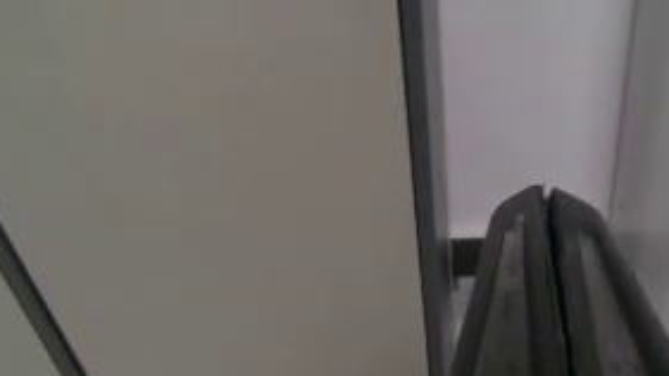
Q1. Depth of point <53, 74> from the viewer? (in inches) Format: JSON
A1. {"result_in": 14.1}

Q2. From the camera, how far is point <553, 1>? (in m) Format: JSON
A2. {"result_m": 0.523}

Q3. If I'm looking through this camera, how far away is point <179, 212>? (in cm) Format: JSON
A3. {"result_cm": 39.5}

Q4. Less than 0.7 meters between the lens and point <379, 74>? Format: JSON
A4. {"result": true}

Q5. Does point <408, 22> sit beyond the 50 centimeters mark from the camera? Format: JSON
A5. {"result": false}

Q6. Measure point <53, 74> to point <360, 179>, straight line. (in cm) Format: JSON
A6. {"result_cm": 13.5}

